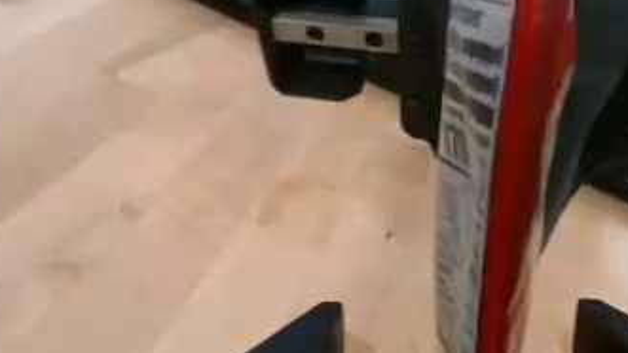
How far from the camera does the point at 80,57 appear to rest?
440 mm

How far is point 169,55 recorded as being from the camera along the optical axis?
47.8 centimetres

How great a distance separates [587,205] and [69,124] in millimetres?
392

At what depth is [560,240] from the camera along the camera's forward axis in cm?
44.1

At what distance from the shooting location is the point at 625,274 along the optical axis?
0.43 m

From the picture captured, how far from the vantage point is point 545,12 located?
70mm

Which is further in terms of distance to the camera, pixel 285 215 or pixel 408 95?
pixel 285 215

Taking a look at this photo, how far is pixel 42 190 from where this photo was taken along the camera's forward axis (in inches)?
13.22

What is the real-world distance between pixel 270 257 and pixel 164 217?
6.0 cm

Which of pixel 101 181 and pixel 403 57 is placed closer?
pixel 403 57

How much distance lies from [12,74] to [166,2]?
0.558 ft

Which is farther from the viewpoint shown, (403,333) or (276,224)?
(276,224)

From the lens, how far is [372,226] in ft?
1.28

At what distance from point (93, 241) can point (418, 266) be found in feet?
0.59

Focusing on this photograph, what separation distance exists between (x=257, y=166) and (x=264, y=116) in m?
0.06

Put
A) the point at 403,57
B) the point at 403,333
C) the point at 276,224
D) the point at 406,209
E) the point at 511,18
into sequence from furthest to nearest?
the point at 406,209, the point at 276,224, the point at 403,333, the point at 403,57, the point at 511,18

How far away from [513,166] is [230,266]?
268mm

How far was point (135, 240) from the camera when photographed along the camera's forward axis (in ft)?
1.07

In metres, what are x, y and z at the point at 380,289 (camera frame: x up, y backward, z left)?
(-0.065, -0.347, -0.039)

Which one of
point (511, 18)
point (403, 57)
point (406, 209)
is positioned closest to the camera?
point (511, 18)

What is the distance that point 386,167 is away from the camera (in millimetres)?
449

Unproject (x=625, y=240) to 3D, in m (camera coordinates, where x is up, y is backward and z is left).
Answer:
(-0.051, -0.470, -0.254)

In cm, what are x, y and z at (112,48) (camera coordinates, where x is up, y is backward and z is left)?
(8.9, -46.3, 13.8)
